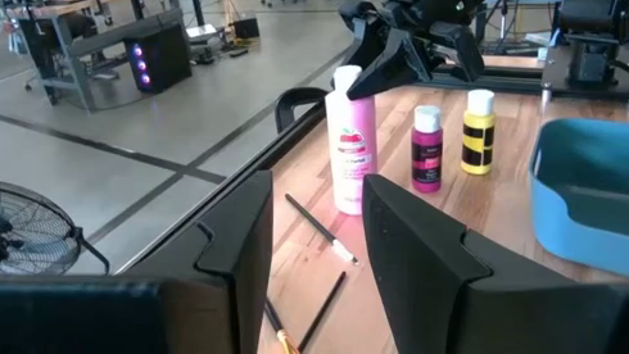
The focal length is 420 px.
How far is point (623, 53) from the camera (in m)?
0.65
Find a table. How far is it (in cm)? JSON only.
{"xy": [311, 257], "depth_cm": 41.4}
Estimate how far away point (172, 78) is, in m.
3.67
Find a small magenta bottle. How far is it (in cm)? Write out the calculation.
Position in the image: (425, 149)
Edge pixels: (426, 105), (426, 193)
Size in the image = 193 - 105 = 88 px
True size ~ 10.3 cm
Depth = focal length * true size / size in the image = 420 * 10.3 / 88 = 49.2 cm
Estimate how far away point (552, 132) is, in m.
0.42
